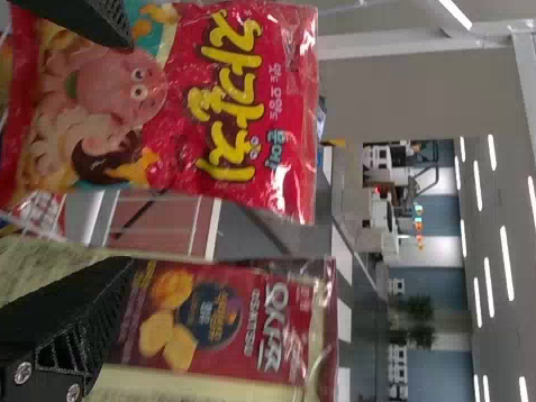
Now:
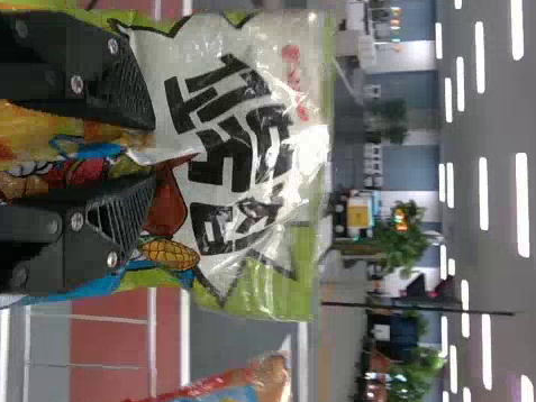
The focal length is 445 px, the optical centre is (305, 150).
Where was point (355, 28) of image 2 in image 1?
[378, 225]
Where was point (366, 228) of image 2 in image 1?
out of view
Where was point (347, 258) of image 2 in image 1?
out of view
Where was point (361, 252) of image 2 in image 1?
out of view
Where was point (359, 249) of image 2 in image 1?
out of view
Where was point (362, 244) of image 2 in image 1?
out of view
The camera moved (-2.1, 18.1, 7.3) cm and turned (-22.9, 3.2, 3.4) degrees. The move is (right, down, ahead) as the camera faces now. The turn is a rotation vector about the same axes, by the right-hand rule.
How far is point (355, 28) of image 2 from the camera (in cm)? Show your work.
In image 1: (378, 225)
Lens distortion: small
Without the rotation = (378, 225) rotated by (22.9, -3.2, -3.4) degrees = (352, 41)
Disparity in y = 41 - 28 = 13 px
Pixels from centre = 41 - 150 = -109 px
Depth = (focal length * move down - pixels from centre * move ahead) / disparity = (445 * 18.1 - (-109) * 7.3) / 13 = (8054.5 - (-795.7)) / 13 = 8850.2 / 13 = 680.8 cm
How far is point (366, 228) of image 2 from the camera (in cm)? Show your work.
In image 1: out of view, so can't triangulate
Estimated depth ~ 680.6 cm
